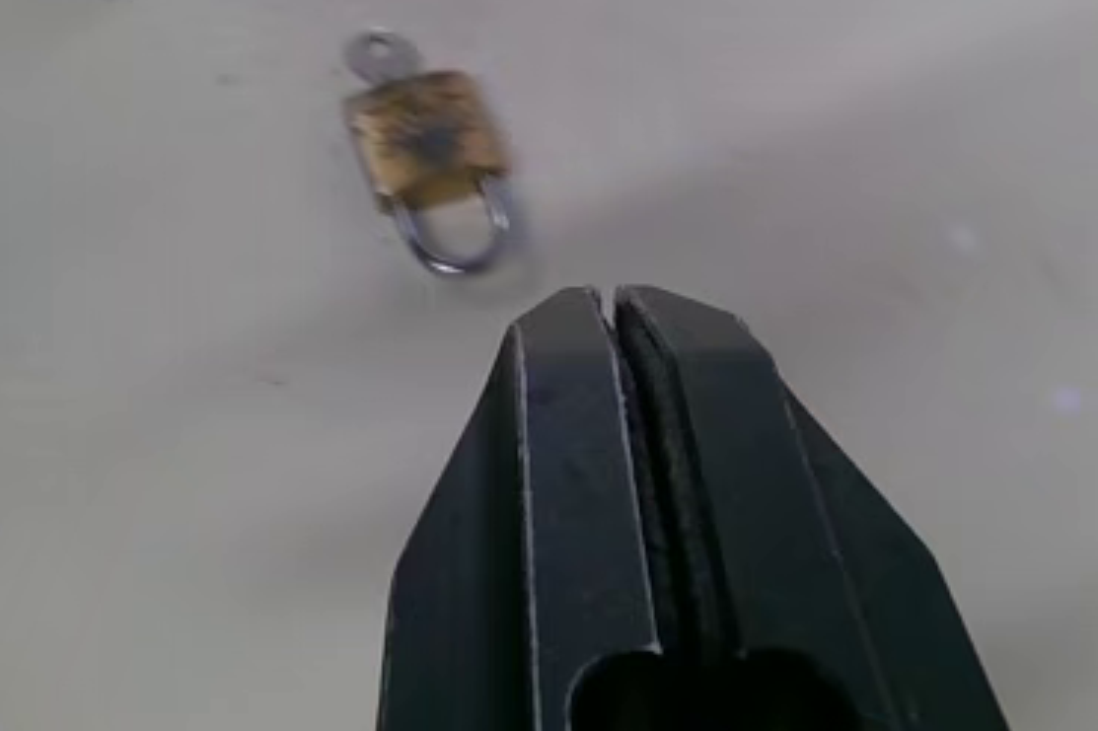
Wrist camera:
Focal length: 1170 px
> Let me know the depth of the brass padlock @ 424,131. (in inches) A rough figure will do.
Somewhere near 9 inches.
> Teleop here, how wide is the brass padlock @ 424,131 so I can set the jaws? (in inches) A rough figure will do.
1 inch or so.
